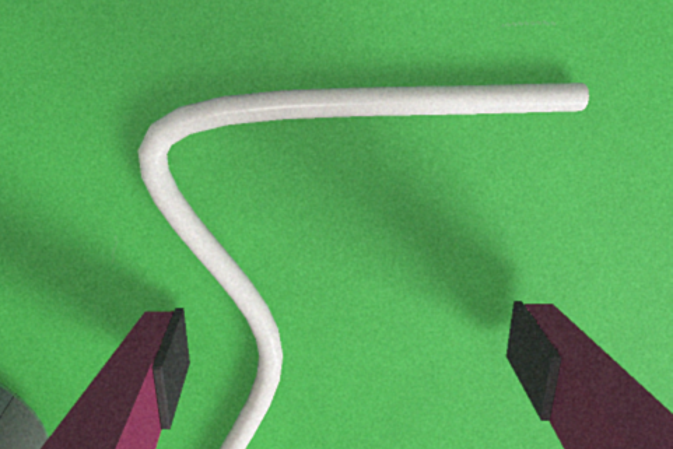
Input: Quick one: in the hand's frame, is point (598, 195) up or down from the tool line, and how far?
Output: Up: 3.4 cm
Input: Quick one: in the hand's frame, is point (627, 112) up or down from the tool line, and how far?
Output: Up: 5.4 cm
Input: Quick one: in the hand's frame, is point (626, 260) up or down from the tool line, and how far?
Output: Up: 1.6 cm
